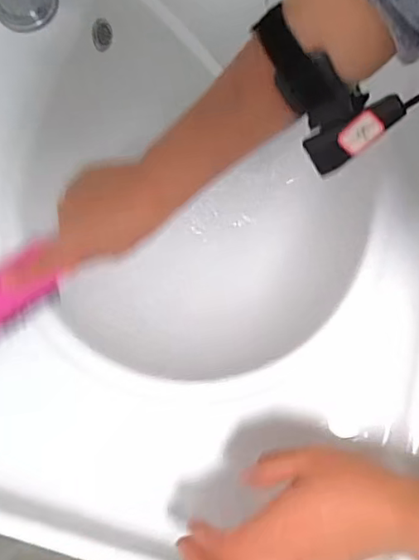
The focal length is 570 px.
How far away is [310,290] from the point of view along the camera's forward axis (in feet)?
1.820

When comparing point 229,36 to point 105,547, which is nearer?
point 105,547

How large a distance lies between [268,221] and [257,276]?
6.1cm

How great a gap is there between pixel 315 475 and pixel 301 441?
0.288 feet

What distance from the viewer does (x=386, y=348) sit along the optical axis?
1.489ft

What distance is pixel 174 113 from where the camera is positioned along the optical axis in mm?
597

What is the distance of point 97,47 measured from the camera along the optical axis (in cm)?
53.2

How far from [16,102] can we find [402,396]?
0.423 m

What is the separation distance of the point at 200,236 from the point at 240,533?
0.303 metres

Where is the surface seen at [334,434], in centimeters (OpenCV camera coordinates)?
(9.8, 11.3, 45.1)

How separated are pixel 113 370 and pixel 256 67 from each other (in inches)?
10.45

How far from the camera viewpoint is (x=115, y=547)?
428 mm

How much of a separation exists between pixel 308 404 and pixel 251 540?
0.125 meters

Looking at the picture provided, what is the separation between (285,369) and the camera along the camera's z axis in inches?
18.36

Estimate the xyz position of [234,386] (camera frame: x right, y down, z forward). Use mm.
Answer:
(22, 79, 466)

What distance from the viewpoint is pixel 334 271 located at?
0.554 meters

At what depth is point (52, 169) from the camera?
55.8 cm

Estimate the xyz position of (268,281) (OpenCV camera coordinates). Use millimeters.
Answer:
(61, -3, 572)

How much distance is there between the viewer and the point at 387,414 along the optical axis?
0.445m
